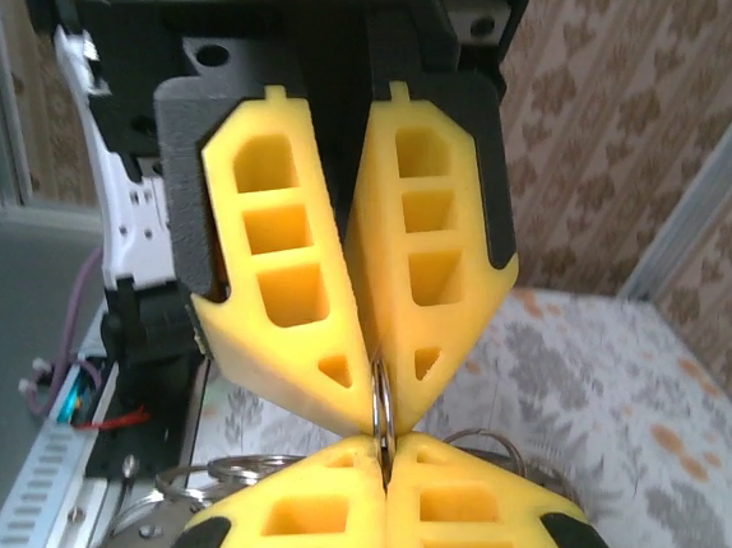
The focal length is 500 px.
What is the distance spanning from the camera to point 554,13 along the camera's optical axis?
616mm

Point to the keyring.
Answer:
(381,412)

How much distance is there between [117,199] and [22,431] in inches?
9.02

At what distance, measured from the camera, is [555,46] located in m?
0.641

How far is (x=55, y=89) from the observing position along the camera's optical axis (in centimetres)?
61.1

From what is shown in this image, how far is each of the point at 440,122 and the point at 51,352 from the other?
54.0cm

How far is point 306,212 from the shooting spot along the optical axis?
87 millimetres

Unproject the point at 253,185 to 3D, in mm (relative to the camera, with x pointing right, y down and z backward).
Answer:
(-21, -17, -94)

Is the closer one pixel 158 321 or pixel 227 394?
pixel 158 321

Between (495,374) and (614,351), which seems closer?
(495,374)

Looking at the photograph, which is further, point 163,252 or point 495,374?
point 495,374

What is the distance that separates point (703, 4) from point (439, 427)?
0.634 m

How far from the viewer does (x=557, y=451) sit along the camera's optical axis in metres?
0.547

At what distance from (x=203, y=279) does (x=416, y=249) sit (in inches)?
1.47

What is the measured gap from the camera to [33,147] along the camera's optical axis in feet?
2.137

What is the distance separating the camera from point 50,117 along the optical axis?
630 mm

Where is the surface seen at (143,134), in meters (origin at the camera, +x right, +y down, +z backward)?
(-0.053, -0.033, -0.119)

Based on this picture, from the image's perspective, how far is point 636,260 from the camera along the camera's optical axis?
884 millimetres
